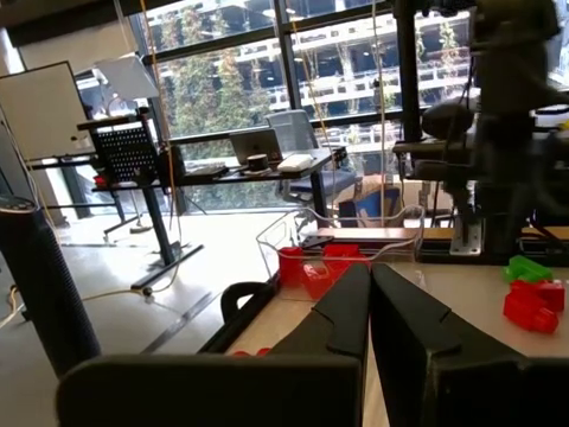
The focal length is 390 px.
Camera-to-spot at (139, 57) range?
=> 3.52 metres
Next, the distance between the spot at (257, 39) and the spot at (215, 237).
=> 1.77 metres
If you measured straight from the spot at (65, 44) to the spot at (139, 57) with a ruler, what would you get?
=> 0.84 metres
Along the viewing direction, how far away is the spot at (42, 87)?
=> 3.70 metres
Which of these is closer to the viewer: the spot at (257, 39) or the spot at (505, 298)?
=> the spot at (505, 298)
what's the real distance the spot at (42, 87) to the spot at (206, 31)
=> 1.59 metres
